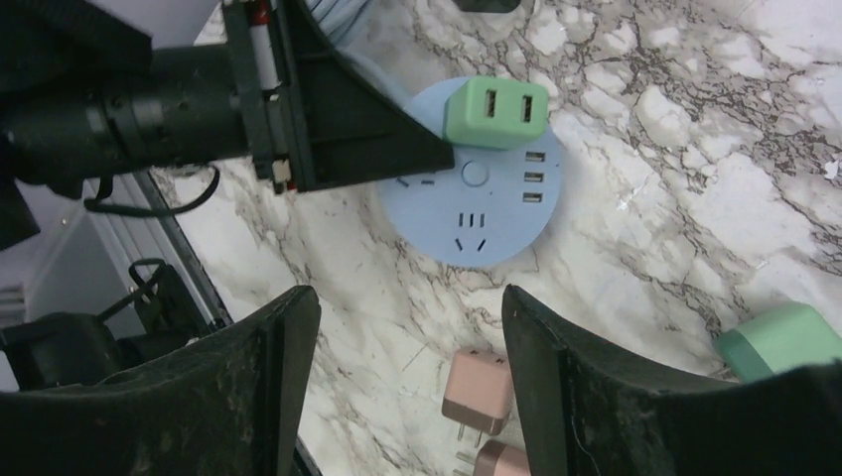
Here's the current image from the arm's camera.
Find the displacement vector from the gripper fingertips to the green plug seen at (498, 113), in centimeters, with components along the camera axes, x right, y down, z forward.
[4.0, -7.7, 4.8]
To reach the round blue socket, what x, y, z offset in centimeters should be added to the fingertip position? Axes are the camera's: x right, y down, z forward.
[3.2, -3.5, 9.9]
